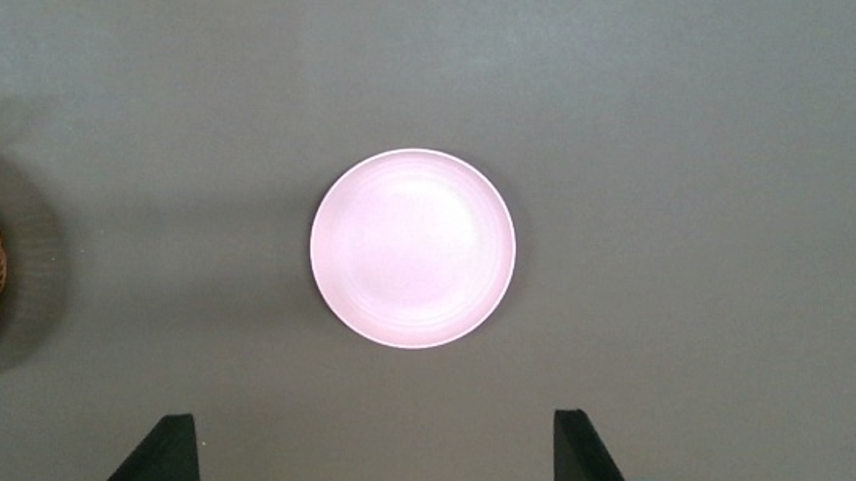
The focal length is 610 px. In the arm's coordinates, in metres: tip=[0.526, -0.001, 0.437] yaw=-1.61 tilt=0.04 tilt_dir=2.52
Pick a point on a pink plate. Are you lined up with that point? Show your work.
Pink plate: at (414, 246)
Spot straight below the gripper: (409, 199)
Error right in the image ≈ 0.004 m
Error up in the image ≈ -0.047 m
Image right, in the arm's axes = (cos(yaw), sin(yaw)) = (cos(-1.61), sin(-1.61)) = (-0.039, -0.999)
Image up, in the arm's axes = (-sin(yaw), cos(yaw)) = (0.999, -0.039)
Move = error right × image right + error up × image up = 0.004 × (-0.039, -0.999) + (-0.047) × (0.999, -0.039) = (-0.047, -0.002) m
Target = tip + move = (0.526, -0.001) + (-0.047, -0.002) = (0.479, -0.003) m
Distance to move = √((-0.047)² + (-0.002)²) = 0.047 m
Lined up (within 0.02 m)? 0.047 ≥ 0.02, so no
